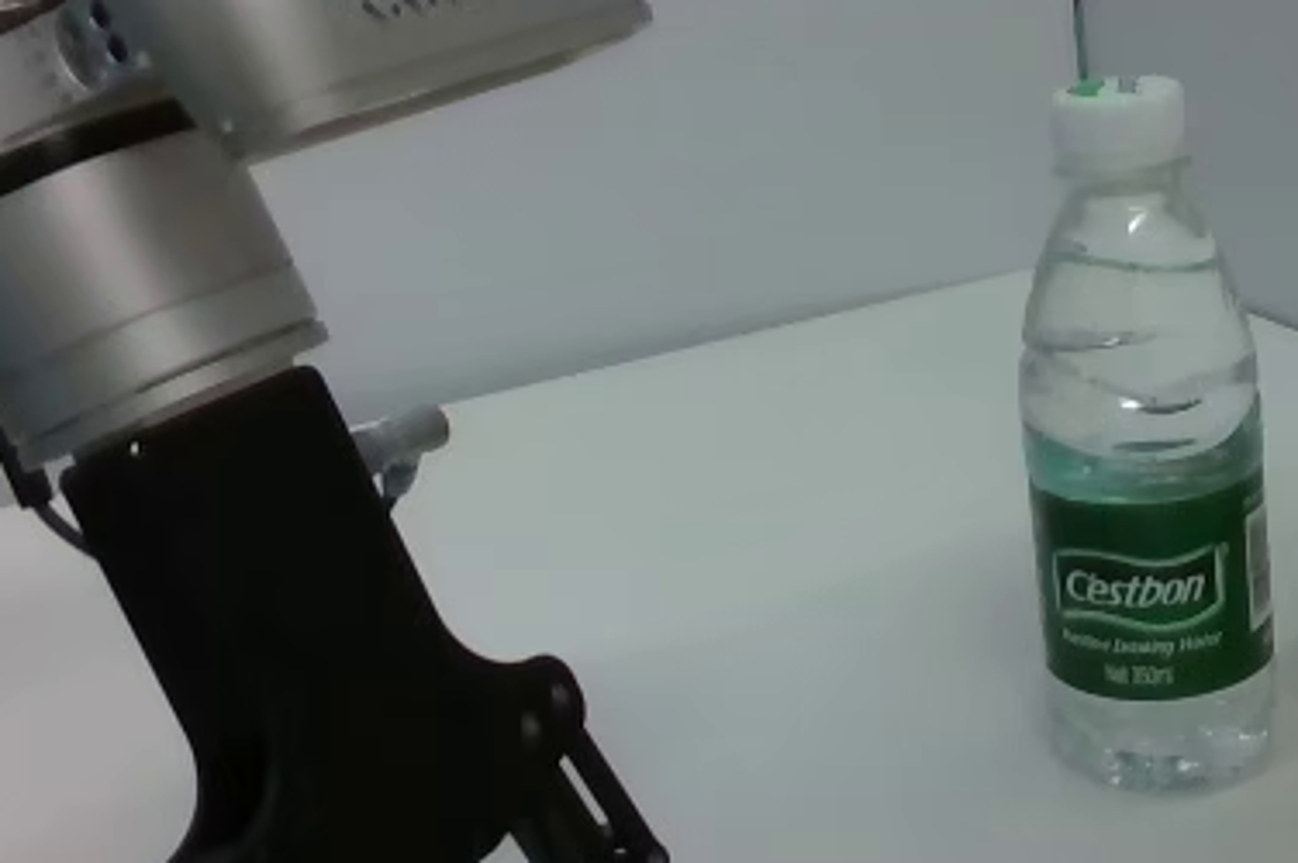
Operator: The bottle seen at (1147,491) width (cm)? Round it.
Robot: 6 centimetres
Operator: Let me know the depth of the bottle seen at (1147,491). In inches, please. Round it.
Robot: 20 inches
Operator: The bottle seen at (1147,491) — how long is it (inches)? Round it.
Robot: 7 inches
